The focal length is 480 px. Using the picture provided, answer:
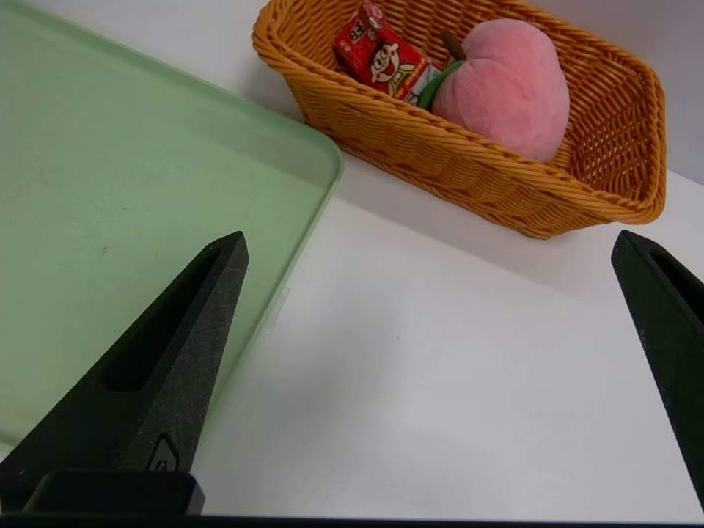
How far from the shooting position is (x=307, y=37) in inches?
14.03

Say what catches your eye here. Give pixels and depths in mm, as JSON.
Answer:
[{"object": "red snack packet", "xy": [386, 59], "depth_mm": 363}]

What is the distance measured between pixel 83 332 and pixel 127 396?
0.232 m

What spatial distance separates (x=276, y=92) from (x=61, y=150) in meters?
0.163

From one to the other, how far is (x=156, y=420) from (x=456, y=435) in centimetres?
24.4

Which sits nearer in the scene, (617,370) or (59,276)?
(59,276)

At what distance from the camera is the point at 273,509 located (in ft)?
0.807

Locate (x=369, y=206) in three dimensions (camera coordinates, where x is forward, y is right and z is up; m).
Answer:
(0.357, 0.014, 0.043)

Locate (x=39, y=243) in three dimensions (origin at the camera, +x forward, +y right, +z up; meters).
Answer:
(0.293, -0.183, 0.012)

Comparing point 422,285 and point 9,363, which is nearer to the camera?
point 9,363

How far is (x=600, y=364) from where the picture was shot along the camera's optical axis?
0.327 m

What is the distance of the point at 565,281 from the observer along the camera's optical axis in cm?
35.8

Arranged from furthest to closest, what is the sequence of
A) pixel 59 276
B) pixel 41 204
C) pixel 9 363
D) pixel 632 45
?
1. pixel 632 45
2. pixel 41 204
3. pixel 59 276
4. pixel 9 363

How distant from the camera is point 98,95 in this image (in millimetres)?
356

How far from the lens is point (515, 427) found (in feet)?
0.957

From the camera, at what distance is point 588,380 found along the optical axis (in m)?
0.319

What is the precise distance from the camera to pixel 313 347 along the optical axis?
29.4 cm

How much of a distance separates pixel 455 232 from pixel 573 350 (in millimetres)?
121
